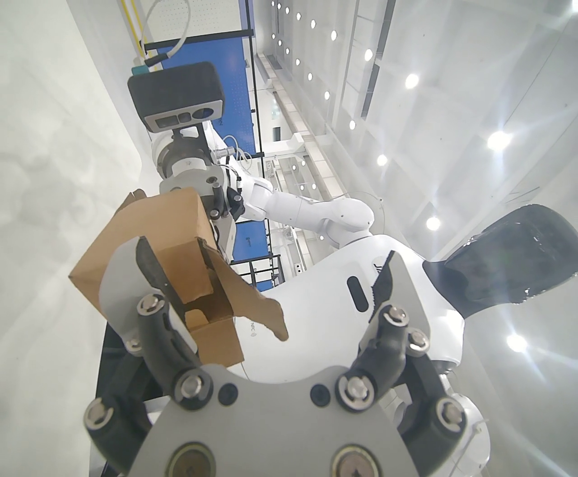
> Which is closest to the camera between the spot at (89, 243) and the spot at (412, 174)?
(A) the spot at (412, 174)
(B) the spot at (89, 243)
B
> Which is closest to the camera between the spot at (296, 263) and the spot at (245, 14)?
(A) the spot at (296, 263)
(B) the spot at (245, 14)
B
> Which is closest to the camera between the spot at (498, 332) and the spot at (419, 156)?
(A) the spot at (498, 332)
(B) the spot at (419, 156)
A
> Can you tell how far the spot at (450, 242) is from the camera?
(A) 254 centimeters
(B) 385 centimeters
B
